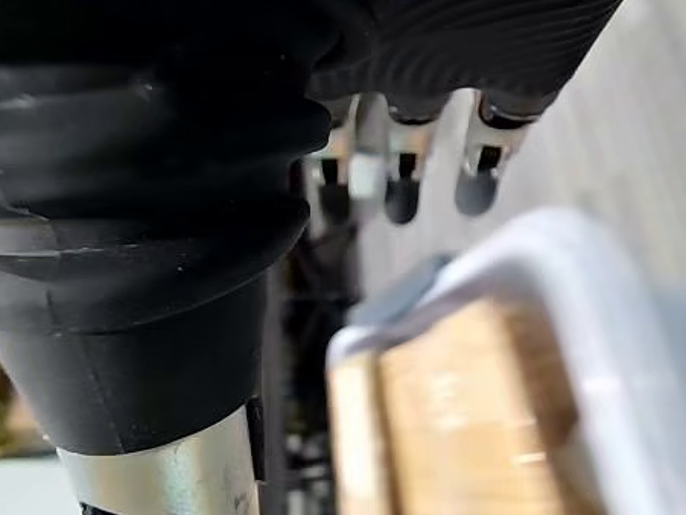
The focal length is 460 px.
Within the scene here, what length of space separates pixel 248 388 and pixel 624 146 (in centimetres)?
81.4

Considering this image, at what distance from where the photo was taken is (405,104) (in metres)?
0.117

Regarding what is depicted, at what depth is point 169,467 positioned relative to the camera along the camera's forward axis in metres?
0.076

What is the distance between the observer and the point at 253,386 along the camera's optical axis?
85mm

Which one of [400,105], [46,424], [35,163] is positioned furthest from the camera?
[400,105]

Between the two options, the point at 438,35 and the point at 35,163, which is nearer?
the point at 35,163

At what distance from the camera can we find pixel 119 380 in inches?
2.57

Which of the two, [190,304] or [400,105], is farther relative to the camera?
[400,105]

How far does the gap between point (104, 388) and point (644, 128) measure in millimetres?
826

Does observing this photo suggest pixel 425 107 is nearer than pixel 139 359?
No

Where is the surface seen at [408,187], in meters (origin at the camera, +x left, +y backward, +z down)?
(-0.024, -0.168, -0.025)

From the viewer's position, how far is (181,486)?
0.259 feet

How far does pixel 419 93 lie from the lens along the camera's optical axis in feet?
0.356

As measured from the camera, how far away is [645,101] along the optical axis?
0.697 metres

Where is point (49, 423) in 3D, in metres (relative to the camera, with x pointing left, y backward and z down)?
(0.045, -0.069, 0.026)

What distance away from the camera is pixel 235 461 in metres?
0.086

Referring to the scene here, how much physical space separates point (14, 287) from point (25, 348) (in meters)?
0.010

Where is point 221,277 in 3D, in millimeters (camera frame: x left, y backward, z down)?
(16, -62, 3)

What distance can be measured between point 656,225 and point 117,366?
789 mm

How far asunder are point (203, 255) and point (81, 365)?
0.078ft

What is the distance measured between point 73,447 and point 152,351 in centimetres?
2.3

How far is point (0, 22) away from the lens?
1.61 inches

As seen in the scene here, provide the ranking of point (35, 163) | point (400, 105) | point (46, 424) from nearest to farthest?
point (35, 163)
point (46, 424)
point (400, 105)
